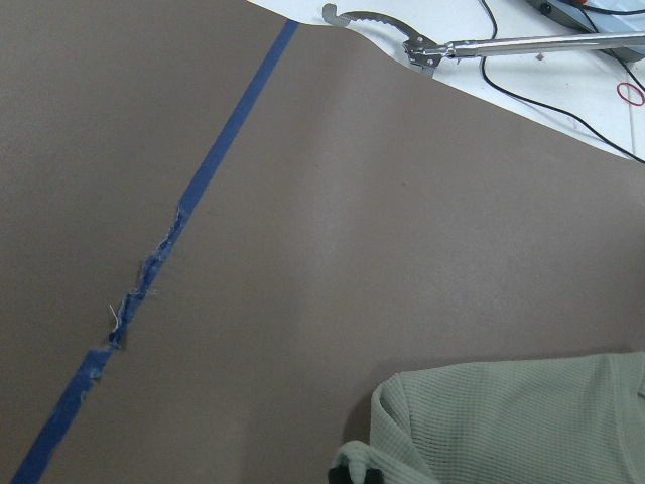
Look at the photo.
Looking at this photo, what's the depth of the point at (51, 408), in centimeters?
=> ~20.9 centimeters
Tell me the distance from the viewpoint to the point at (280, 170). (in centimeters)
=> ~30.1 centimeters
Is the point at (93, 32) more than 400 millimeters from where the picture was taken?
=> no
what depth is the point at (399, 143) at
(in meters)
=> ~0.338 meters
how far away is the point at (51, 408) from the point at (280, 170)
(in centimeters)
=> ~17.9 centimeters
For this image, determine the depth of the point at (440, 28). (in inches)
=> ~23.6 inches
